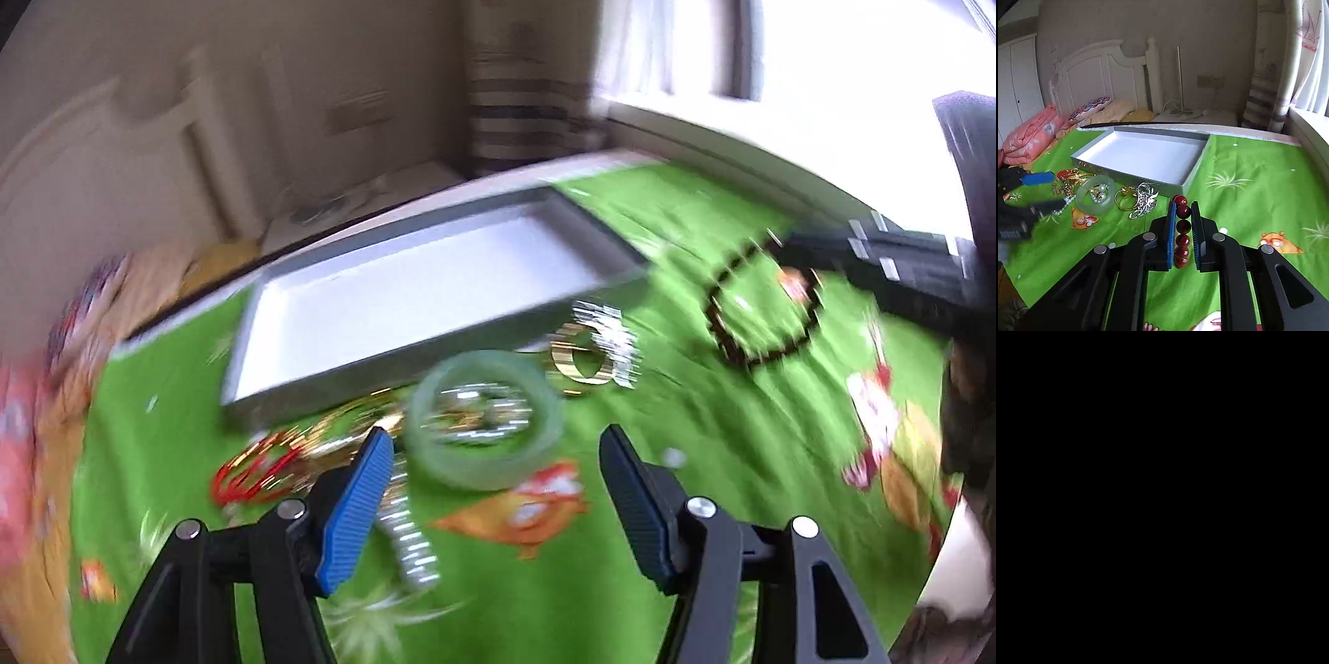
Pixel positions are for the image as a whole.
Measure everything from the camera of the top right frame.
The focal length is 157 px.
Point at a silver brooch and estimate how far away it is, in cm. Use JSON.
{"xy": [1146, 201], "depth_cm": 22.1}
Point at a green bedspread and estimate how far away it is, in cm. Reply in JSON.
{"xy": [1258, 204], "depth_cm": 21.3}
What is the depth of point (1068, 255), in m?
0.153
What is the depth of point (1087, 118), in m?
0.893
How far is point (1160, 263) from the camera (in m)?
0.063
